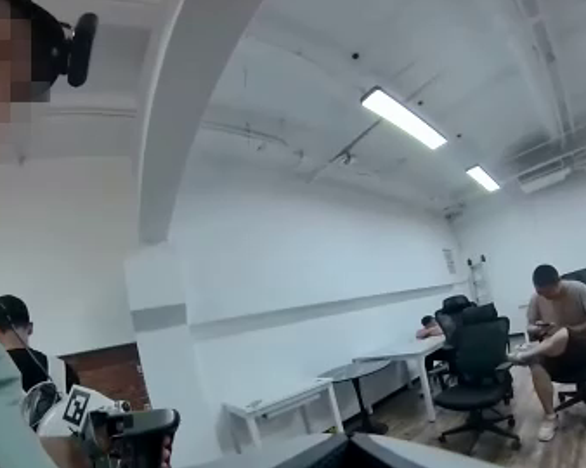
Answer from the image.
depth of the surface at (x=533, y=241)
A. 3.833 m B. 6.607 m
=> A
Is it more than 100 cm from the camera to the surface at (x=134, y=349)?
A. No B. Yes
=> B
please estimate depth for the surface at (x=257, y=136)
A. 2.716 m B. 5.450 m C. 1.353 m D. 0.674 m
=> A
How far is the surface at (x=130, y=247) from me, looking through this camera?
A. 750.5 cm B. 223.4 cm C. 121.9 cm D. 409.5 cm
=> B
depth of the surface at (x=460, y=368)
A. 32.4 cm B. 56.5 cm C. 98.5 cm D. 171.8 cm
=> D
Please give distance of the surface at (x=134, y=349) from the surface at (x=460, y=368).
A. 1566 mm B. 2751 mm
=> B
